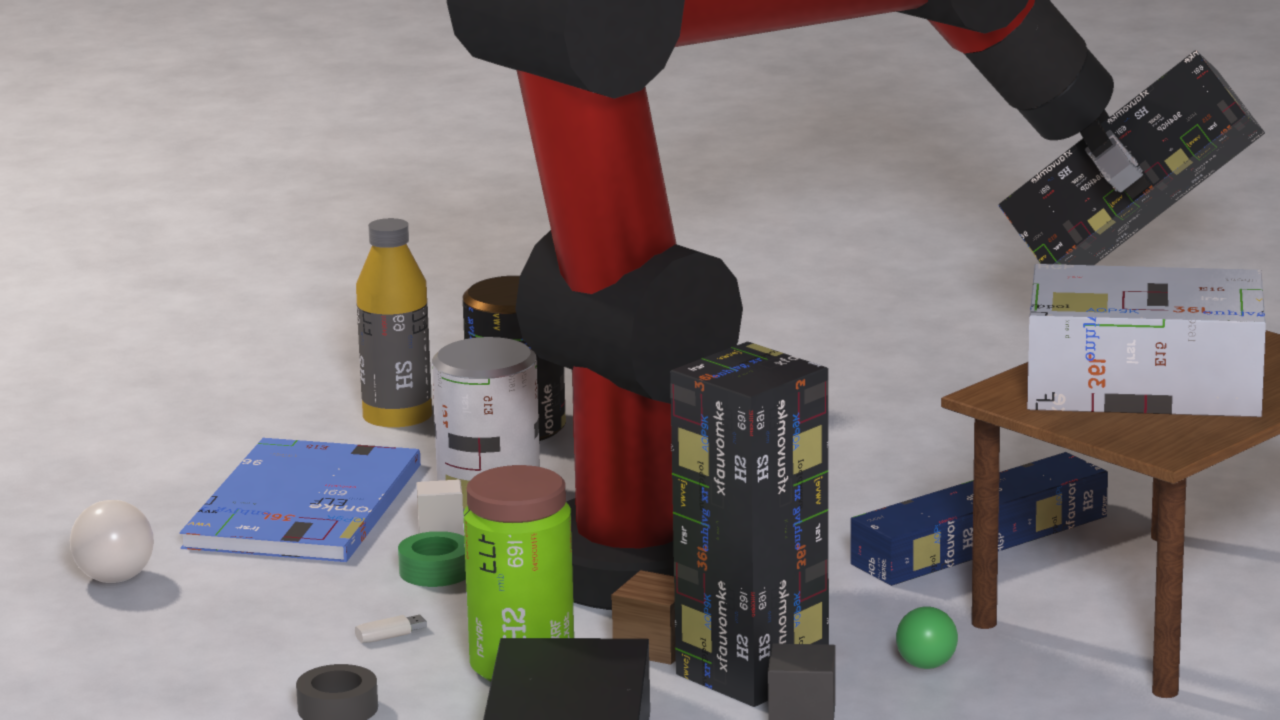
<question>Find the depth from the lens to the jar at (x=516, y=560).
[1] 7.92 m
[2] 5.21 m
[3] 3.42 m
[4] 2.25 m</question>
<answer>[4]</answer>
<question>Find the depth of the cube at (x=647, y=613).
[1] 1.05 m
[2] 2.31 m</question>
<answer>[2]</answer>
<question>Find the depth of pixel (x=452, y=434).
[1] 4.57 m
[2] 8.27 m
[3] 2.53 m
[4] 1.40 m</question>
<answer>[3]</answer>
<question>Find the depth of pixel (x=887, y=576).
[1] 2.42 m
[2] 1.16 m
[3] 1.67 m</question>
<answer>[1]</answer>
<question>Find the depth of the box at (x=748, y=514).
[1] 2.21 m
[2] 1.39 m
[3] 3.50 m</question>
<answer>[1]</answer>
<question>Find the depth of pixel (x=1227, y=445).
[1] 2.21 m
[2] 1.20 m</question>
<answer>[1]</answer>
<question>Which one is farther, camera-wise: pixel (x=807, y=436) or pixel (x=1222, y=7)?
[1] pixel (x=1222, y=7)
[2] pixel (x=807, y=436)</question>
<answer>[1]</answer>
